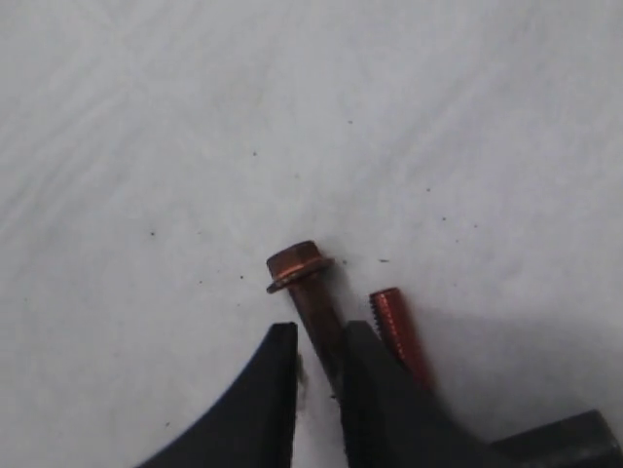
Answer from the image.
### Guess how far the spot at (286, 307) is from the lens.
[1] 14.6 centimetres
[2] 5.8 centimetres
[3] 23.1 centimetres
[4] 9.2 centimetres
[1]

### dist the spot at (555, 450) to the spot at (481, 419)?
2.0 centimetres

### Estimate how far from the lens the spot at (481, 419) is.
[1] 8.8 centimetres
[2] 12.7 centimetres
[2]

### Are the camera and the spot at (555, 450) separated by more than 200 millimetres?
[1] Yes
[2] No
[2]

